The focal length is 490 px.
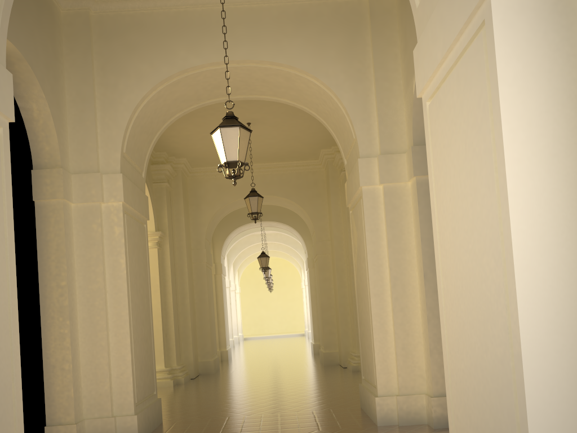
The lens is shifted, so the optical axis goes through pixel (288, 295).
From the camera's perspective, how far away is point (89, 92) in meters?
7.31

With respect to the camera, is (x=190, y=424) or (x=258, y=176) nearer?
(x=190, y=424)

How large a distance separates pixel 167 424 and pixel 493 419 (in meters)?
6.29

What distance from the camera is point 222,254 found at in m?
20.9

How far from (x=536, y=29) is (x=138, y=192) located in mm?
6590

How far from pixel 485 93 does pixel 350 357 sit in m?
12.1

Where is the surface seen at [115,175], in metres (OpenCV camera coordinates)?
(-2.58, -1.79, 7.34)

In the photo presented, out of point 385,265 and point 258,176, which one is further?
point 258,176

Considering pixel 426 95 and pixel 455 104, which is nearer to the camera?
pixel 455 104

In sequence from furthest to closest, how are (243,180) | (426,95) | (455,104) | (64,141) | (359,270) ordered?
(243,180)
(359,270)
(64,141)
(426,95)
(455,104)

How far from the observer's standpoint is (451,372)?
13.4 ft

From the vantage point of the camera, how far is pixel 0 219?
4028mm

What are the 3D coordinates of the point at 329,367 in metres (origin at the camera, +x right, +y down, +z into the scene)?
(1.28, 2.23, 15.25)

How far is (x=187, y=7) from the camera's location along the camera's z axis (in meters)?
7.47

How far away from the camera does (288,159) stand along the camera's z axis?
1563cm

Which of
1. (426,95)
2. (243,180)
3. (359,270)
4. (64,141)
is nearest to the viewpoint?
(426,95)

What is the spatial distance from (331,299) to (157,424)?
28.3 feet

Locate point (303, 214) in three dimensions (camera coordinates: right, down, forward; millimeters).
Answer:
(520, -2710, 16569)

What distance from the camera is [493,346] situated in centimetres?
323

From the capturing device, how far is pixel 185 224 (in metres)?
15.0

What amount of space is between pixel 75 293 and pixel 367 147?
4.82 m

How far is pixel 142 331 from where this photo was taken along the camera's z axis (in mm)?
7990

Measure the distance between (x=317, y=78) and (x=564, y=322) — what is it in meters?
5.89
